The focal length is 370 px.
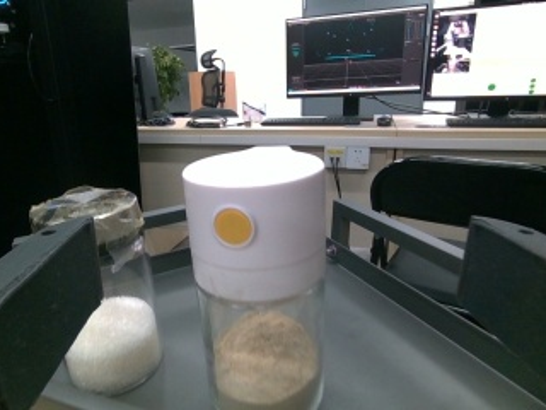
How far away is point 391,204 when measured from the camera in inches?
38.89

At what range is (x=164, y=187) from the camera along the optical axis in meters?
1.786

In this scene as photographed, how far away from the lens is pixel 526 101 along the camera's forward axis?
1.545 meters

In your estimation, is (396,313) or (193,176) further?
(396,313)

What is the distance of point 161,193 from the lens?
1804mm

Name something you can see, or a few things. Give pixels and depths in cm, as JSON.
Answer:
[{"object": "white-capped jar", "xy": [261, 282], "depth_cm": 15.3}]

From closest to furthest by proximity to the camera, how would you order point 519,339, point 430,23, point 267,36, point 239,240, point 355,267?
point 519,339 < point 239,240 < point 355,267 < point 430,23 < point 267,36

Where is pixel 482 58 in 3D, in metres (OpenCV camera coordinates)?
(0.830, -0.583, 1.542)

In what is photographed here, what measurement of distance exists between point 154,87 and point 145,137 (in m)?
0.622

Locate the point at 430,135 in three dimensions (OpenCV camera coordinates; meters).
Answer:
(0.580, -0.256, 1.418)

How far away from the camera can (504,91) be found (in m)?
1.550

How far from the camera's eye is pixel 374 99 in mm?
1883

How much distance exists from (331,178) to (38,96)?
122.8cm

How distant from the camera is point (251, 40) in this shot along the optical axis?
311.5 cm

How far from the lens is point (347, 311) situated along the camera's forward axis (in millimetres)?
282

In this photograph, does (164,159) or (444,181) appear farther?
(164,159)

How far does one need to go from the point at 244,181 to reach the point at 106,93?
4.777 ft

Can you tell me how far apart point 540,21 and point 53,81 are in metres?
1.842
